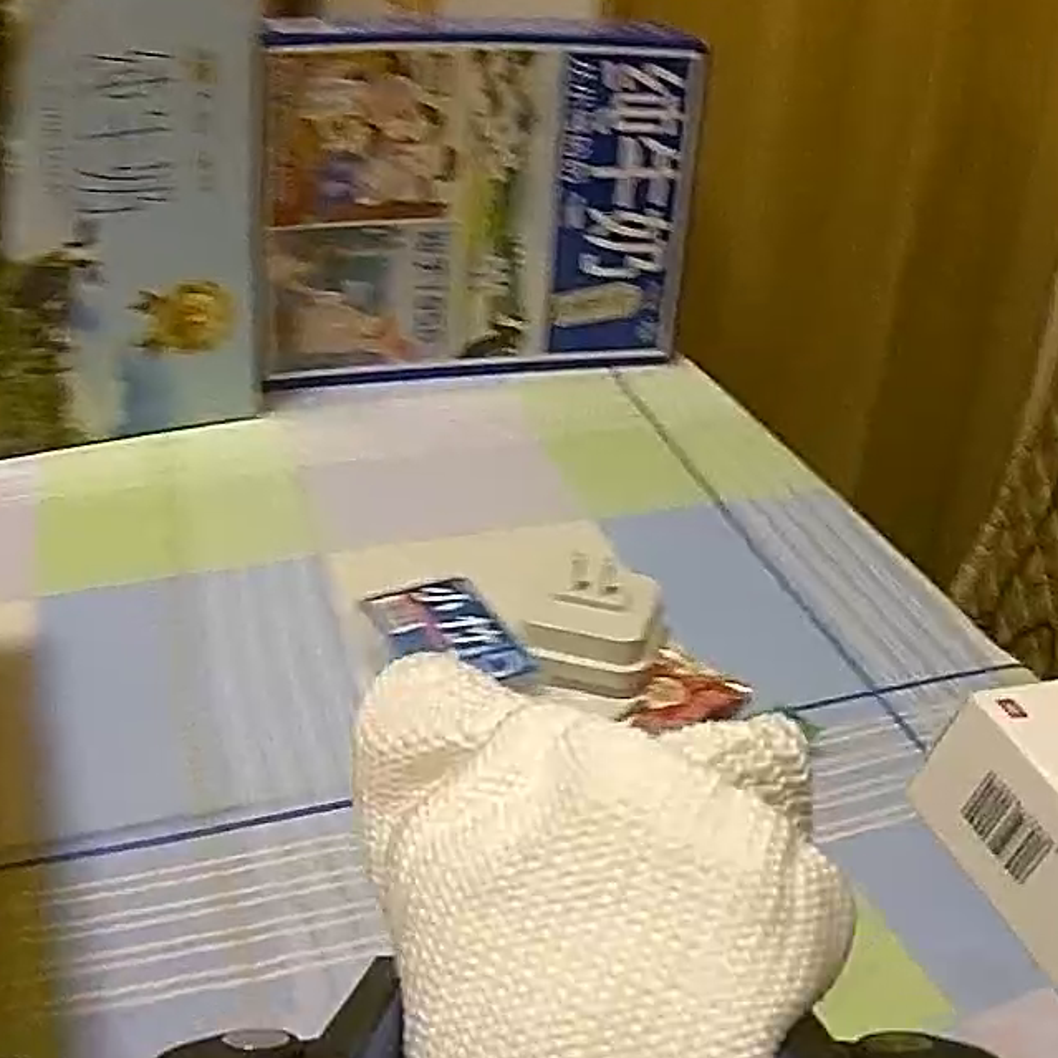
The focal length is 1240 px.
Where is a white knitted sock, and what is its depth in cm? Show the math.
Position in the image: (610, 911)
Opposite edges: (404, 989), (823, 989)
Apparent size = 823 - 404 = 419 px
Physical size ≈ 4.3 cm
Depth = focal length × physical size / apparent size = 1240 × 4.3 / 419 = 12.7 cm
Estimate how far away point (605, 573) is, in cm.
56.0
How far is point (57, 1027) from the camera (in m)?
0.372
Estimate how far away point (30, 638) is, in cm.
53.5
